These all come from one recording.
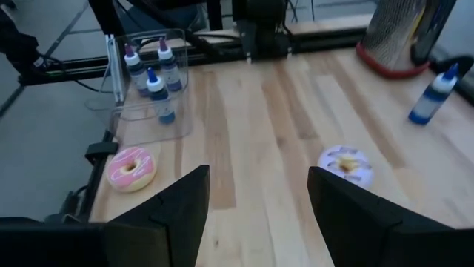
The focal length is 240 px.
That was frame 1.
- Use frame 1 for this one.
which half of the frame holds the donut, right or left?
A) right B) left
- B
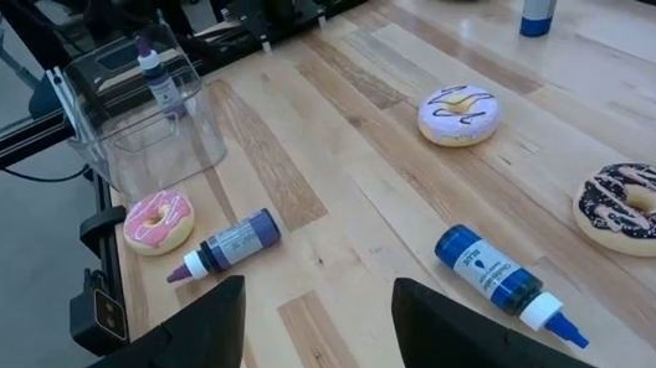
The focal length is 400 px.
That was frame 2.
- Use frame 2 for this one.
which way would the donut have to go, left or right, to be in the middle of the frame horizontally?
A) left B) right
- A
